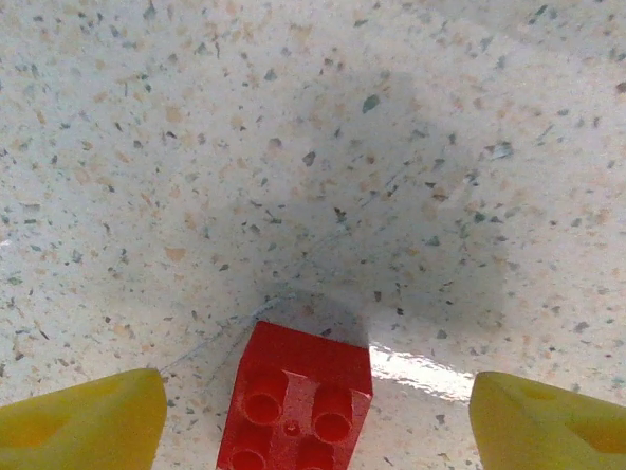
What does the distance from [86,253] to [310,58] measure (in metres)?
0.077

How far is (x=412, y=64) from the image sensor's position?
9.1 centimetres

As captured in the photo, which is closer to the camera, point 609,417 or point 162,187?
point 609,417

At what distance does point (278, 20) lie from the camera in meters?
0.091

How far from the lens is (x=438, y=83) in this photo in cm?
9.2

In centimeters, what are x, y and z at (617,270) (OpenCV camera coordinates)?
(7.4, 0.9, 9.9)

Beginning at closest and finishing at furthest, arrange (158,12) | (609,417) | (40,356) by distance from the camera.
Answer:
(609,417)
(158,12)
(40,356)

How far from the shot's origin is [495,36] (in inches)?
3.48

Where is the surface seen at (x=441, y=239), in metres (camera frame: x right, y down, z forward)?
(0.031, 0.001, 0.101)

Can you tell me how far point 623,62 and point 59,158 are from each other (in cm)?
13.2

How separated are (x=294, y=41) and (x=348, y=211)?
40 mm

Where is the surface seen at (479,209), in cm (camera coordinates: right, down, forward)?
(4.0, -0.6, 9.8)

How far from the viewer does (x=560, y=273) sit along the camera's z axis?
101 mm

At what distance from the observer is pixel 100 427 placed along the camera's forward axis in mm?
67

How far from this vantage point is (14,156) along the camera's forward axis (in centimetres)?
10.4

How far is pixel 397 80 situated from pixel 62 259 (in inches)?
3.86

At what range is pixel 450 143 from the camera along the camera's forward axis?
0.095 m

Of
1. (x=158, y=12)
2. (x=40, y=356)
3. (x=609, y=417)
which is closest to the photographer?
(x=609, y=417)

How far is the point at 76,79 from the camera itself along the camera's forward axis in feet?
0.321

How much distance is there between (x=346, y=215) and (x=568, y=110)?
0.054 meters

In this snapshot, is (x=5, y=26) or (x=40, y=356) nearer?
(x=5, y=26)

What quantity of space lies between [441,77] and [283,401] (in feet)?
0.267
